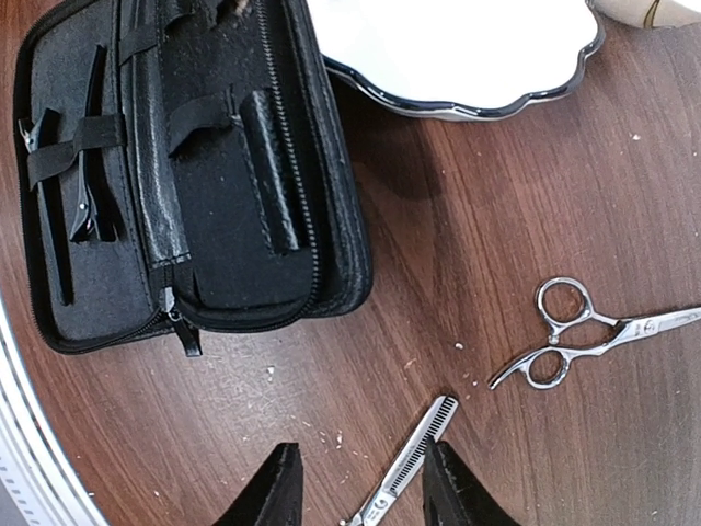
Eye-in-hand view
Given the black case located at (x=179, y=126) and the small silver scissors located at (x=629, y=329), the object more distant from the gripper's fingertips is the small silver scissors.
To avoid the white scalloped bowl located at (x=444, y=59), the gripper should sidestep left.
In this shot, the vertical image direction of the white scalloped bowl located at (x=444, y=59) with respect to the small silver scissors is up.
